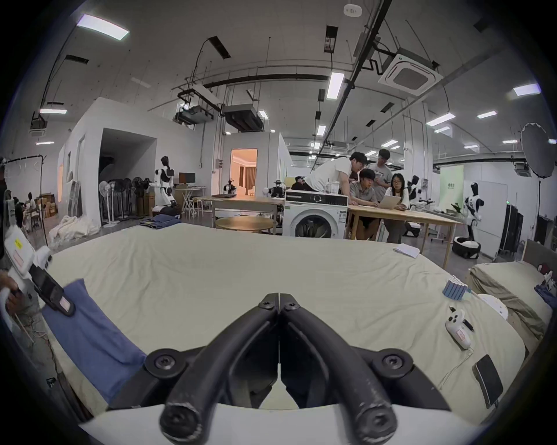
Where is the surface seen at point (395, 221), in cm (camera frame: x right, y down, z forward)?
(164.6, -1.3, 195.2)

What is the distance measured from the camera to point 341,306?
395 mm

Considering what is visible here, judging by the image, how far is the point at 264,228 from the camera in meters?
1.769

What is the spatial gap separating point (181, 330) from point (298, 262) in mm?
506

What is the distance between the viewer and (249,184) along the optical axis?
22.009ft

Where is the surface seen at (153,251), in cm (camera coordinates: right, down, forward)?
(-56.8, 13.3, 60.0)

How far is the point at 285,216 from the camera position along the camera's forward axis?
4.945ft

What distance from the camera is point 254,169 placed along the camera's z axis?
6498 mm

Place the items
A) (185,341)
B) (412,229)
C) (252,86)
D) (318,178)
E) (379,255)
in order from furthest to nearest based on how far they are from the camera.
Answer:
1. (252,86)
2. (412,229)
3. (318,178)
4. (379,255)
5. (185,341)

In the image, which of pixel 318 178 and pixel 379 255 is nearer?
pixel 379 255

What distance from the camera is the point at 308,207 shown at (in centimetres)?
145.6

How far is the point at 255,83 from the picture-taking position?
4.927 metres

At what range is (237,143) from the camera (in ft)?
20.064

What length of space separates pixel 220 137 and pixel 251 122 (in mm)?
1571

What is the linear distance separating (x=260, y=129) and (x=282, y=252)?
6.453m

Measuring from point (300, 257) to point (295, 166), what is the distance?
321.14 inches

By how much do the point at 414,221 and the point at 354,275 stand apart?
1379mm

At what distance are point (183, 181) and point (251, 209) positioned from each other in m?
4.362

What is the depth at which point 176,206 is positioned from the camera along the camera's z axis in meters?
3.418

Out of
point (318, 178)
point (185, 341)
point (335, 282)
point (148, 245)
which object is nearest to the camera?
point (185, 341)

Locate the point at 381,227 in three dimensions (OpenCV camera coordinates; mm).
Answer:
(1698, 76, 2378)

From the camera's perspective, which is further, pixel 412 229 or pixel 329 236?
pixel 412 229

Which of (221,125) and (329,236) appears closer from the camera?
(329,236)
